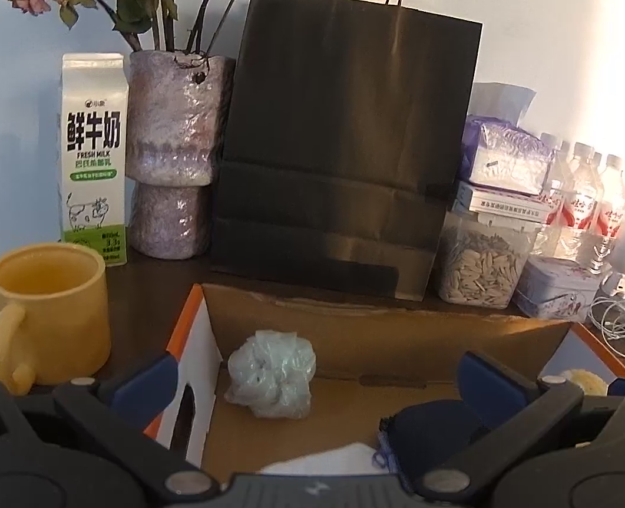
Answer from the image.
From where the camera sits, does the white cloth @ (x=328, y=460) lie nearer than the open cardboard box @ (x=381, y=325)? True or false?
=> True
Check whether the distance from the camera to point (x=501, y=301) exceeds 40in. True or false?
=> False
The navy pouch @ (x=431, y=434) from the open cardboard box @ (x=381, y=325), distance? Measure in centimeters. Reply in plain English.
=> The 3D distance between the navy pouch @ (x=431, y=434) and the open cardboard box @ (x=381, y=325) comes to 10.3cm.
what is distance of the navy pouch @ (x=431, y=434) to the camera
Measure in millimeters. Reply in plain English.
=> The camera sees the navy pouch @ (x=431, y=434) at a depth of 245mm.
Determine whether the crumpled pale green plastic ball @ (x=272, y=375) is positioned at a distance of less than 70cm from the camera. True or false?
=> True
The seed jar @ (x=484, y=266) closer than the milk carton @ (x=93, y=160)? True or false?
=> False
